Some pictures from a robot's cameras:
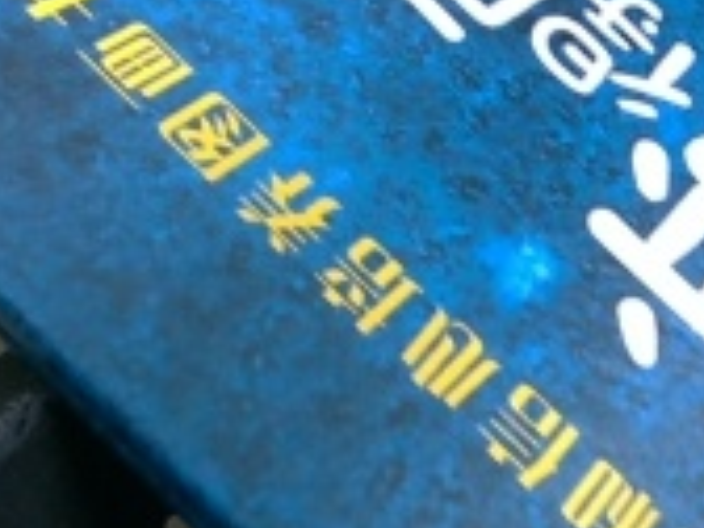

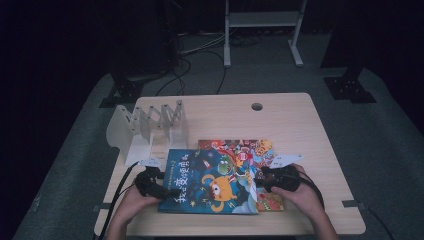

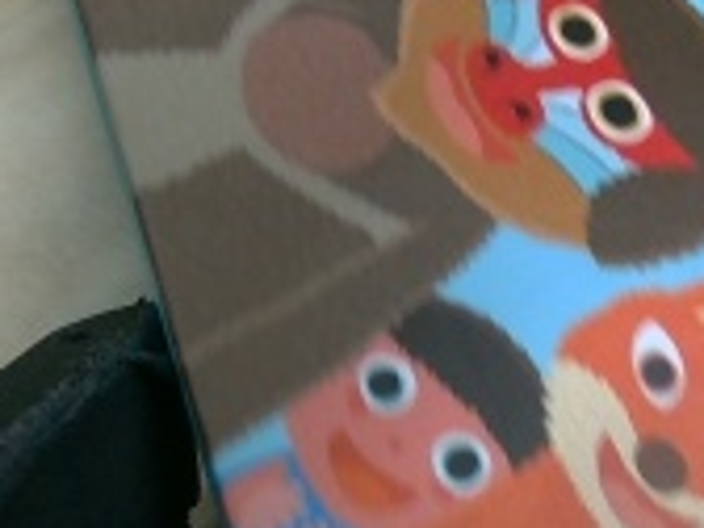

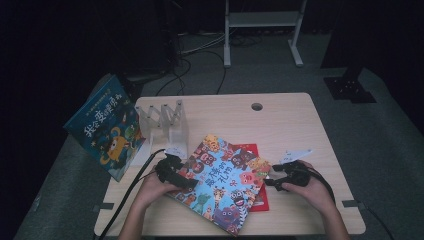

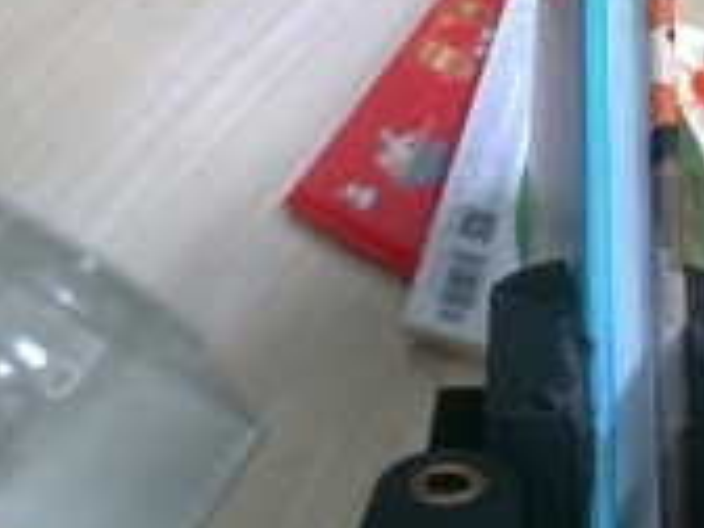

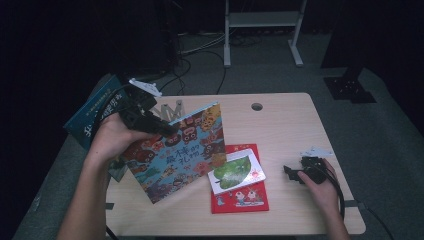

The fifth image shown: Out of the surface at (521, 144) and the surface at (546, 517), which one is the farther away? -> Looks like the surface at (521, 144).
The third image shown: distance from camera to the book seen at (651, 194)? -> 9.3 centimetres or so.
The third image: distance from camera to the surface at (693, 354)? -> 8.7 centimetres from the camera.
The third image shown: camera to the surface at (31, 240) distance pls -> Depth: 12.6 centimetres.
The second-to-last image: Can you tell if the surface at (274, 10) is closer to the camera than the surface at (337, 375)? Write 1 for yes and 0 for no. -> 0
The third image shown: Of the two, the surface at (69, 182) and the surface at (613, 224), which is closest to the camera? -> The surface at (613, 224), it seems.
